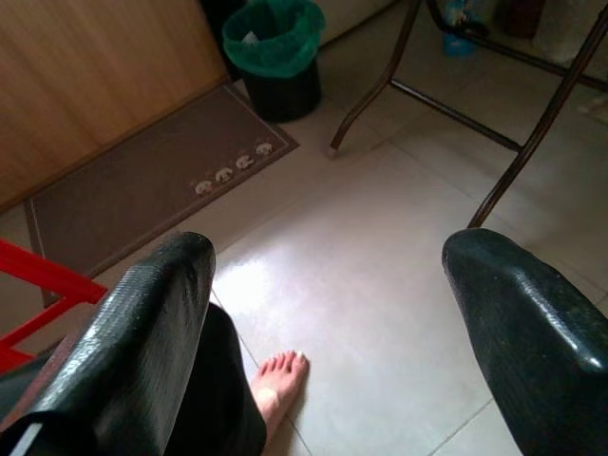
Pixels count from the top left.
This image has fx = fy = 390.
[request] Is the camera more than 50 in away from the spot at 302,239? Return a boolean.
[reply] False
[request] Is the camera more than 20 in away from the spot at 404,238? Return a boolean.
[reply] True
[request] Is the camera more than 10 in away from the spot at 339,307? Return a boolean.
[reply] True
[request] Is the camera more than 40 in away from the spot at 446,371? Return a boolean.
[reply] False
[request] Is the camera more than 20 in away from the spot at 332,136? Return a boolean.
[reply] True
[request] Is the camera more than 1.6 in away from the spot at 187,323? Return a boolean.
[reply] True
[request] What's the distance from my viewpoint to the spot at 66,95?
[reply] Approximately 40 in.
